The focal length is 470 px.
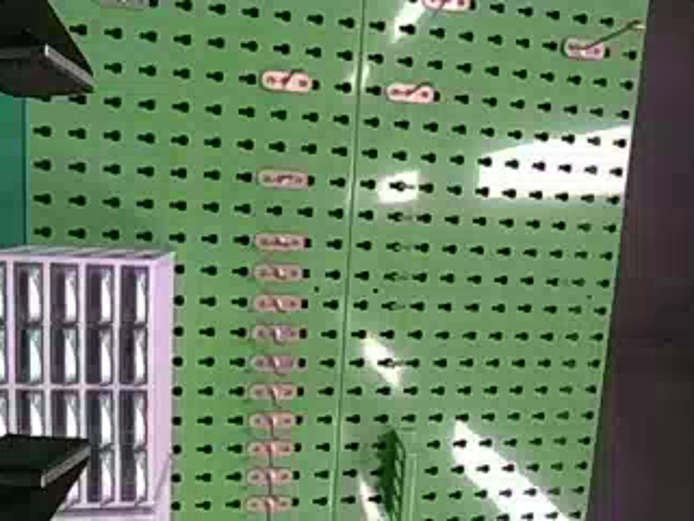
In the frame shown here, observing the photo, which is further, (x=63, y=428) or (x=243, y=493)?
(x=243, y=493)

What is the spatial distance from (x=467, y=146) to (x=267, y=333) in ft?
1.48

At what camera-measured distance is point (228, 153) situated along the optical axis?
2.350ft

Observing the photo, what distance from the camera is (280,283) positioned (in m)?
0.75

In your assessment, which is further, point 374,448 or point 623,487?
point 623,487

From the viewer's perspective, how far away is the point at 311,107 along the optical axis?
0.73 metres

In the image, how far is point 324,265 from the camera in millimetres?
764

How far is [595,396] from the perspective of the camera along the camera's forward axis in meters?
0.89

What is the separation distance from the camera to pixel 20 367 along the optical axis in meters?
0.55

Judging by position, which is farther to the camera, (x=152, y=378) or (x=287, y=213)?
(x=287, y=213)

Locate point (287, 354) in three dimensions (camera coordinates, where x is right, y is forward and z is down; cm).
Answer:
(-10.0, 76.7, 15.6)

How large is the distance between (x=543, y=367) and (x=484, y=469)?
0.22 metres

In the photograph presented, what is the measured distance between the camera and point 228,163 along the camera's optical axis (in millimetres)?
718

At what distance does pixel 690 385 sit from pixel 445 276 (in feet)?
2.05

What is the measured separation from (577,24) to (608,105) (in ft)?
0.47

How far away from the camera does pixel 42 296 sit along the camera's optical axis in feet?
1.80

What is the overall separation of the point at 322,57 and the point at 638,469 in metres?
1.04

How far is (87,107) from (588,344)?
0.93m

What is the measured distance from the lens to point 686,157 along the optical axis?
3.113 feet

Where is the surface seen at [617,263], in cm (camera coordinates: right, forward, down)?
(52.6, 94.8, 0.7)

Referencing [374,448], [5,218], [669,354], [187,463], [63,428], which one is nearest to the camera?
[63,428]

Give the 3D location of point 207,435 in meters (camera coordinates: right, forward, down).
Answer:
(-0.232, 0.754, 0.288)

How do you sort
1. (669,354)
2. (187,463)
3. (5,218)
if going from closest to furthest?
1. (5,218)
2. (187,463)
3. (669,354)
